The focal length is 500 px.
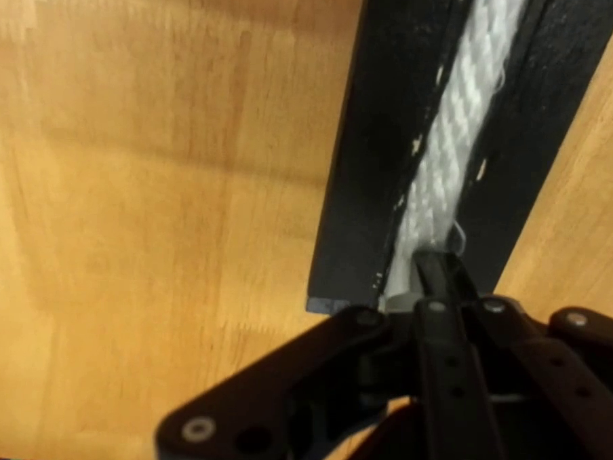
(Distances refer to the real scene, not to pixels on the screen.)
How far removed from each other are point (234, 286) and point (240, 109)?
9.3cm

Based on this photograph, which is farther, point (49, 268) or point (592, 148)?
point (49, 268)

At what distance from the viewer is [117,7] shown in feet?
0.612

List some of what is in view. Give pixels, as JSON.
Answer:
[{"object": "white woven string", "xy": [451, 137]}]

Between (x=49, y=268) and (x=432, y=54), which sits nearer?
(x=432, y=54)

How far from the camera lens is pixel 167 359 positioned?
0.938 feet

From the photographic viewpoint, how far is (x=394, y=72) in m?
0.136

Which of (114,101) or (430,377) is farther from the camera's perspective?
(114,101)

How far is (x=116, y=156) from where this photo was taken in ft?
0.718

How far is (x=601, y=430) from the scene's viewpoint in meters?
0.073

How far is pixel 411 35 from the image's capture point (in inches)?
5.14

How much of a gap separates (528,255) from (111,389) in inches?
9.66

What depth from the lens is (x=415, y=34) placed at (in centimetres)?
13.0

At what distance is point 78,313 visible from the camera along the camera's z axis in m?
0.269

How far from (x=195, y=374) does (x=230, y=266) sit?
0.273 feet

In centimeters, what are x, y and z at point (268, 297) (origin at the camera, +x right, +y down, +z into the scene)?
(-1.9, 3.5, 25.9)

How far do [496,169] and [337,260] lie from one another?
61 mm

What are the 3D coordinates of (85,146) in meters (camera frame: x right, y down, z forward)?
(-0.092, -0.035, 0.217)
